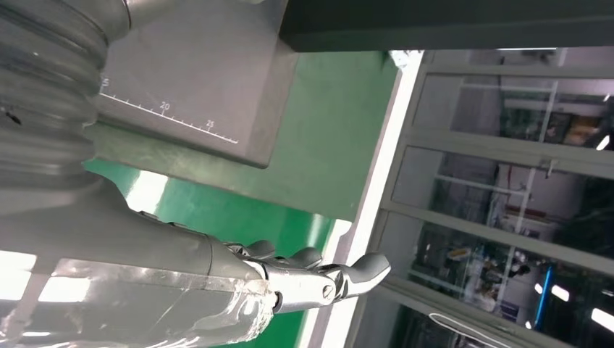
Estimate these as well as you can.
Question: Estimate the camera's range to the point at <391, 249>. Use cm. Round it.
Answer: 191 centimeters, roughly.

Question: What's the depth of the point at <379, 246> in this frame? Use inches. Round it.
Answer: Maybe 72 inches.

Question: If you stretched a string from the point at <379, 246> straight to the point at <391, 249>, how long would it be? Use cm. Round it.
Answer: 13 centimeters

